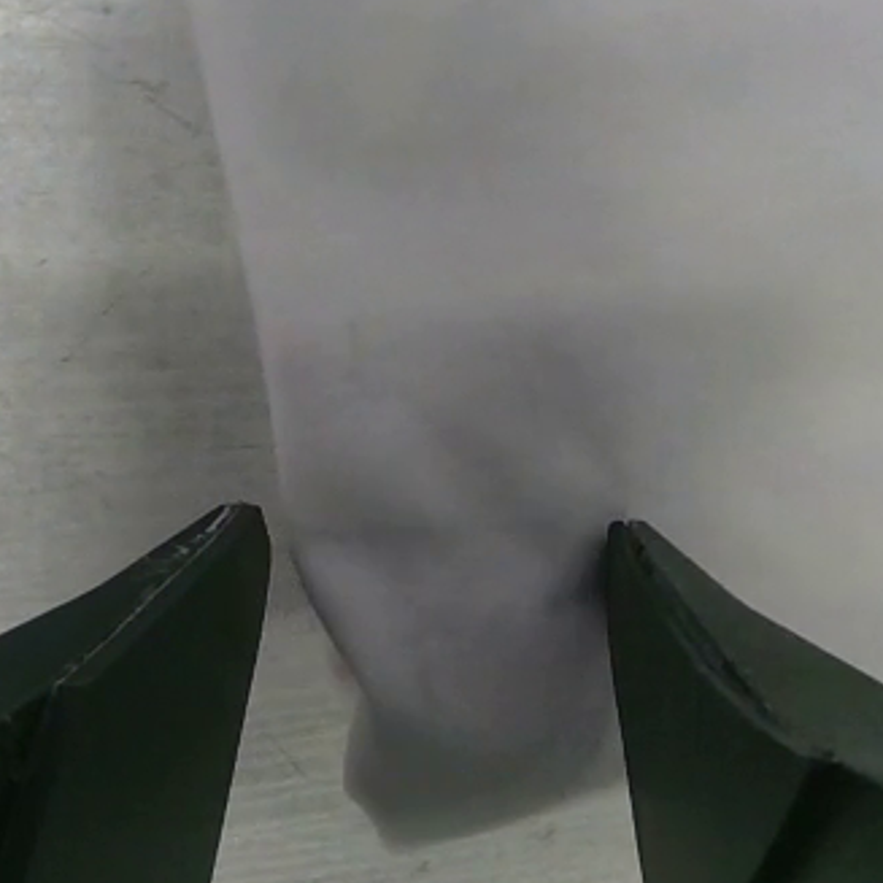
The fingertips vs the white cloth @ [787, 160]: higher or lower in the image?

lower

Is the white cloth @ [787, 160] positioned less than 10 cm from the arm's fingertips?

yes

